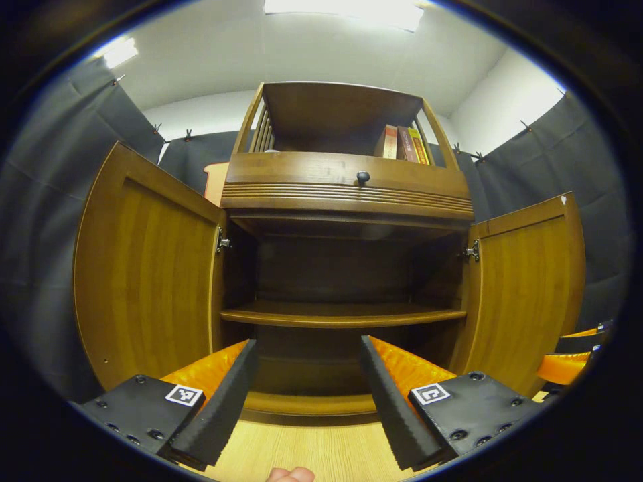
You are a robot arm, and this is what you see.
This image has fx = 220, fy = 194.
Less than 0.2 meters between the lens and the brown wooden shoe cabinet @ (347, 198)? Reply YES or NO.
NO
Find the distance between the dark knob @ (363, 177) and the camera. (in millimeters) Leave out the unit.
397
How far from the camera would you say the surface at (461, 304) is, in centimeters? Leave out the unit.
41.0
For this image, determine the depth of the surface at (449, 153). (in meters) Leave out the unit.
0.463
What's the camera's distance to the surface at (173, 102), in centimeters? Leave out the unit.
162.2
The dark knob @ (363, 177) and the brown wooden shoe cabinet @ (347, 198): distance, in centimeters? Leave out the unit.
6.1
